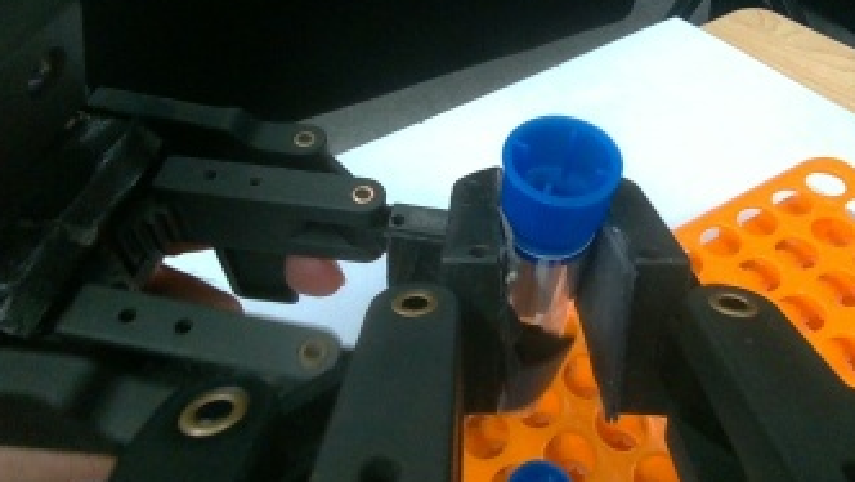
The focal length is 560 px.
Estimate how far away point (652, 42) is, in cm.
47.0
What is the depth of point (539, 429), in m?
0.207
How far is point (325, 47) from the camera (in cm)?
109.9
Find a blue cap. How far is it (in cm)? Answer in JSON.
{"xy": [560, 155], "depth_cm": 7.5}
